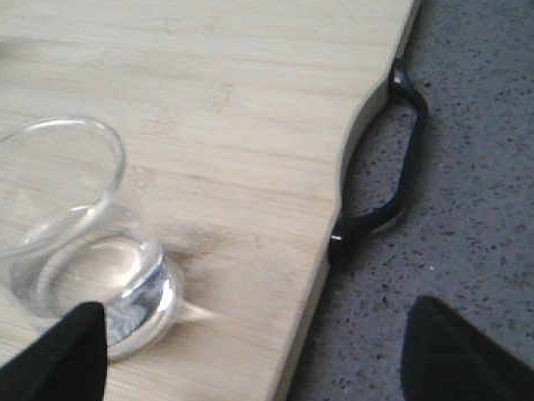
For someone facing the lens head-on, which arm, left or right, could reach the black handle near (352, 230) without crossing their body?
Left.
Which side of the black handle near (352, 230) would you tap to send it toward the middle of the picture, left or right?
Right.
